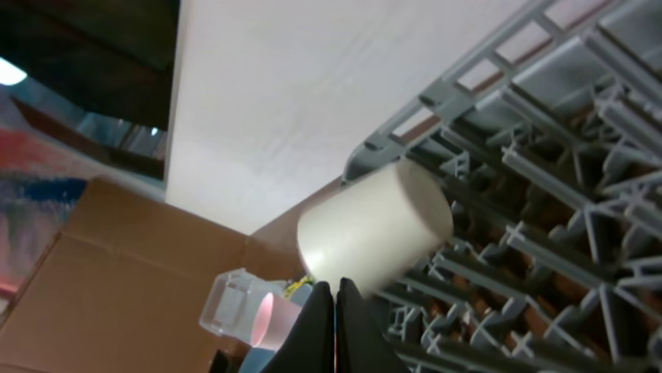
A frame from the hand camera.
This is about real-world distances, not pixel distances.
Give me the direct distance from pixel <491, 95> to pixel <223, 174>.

approximately 728 mm

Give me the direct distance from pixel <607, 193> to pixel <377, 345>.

approximately 223 mm

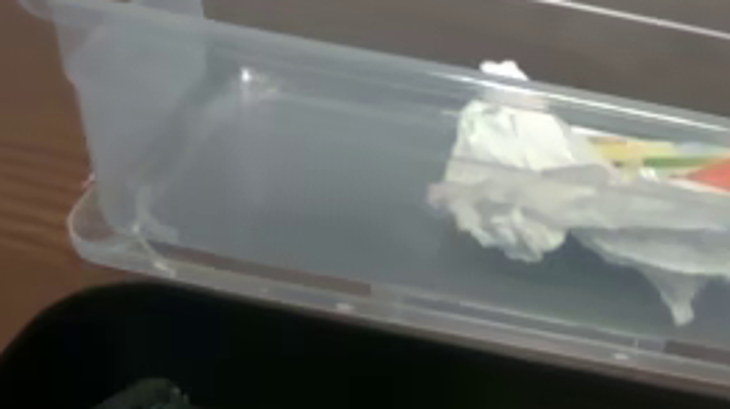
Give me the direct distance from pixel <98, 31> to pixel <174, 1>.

approximately 90 mm

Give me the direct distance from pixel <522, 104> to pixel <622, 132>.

approximately 32 mm

